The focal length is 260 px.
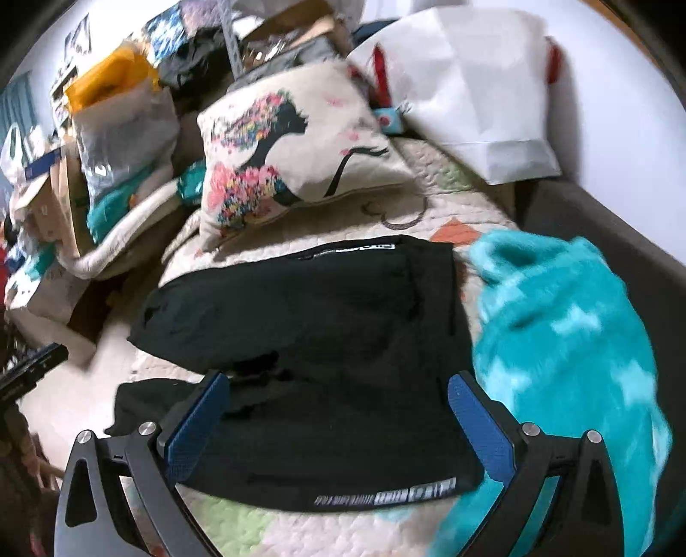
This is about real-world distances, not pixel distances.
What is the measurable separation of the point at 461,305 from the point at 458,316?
0.022 metres

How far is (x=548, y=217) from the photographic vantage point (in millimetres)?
320

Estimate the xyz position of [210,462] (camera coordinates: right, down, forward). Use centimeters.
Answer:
(-14.0, 18.2, 21.9)

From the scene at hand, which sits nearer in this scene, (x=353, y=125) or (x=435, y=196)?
(x=353, y=125)

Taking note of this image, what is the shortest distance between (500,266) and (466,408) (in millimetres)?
245

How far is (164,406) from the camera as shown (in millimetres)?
260

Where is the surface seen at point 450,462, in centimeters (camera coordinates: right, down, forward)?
(10.5, 15.8, 19.6)

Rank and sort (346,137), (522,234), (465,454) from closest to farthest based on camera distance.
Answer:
(465,454)
(522,234)
(346,137)

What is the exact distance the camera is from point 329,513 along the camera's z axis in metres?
0.192

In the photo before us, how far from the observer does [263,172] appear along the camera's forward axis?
14.74 inches

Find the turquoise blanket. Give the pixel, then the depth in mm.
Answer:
(562,343), 161 mm

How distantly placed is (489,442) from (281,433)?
0.230m

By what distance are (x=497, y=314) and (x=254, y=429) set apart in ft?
0.921

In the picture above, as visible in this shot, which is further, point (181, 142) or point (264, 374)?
point (181, 142)

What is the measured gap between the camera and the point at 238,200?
0.387 meters

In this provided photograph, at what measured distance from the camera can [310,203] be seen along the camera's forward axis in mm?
403

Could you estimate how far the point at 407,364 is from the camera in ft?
0.844

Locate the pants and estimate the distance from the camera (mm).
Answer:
(308,343), 291 mm

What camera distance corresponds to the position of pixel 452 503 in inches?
6.92
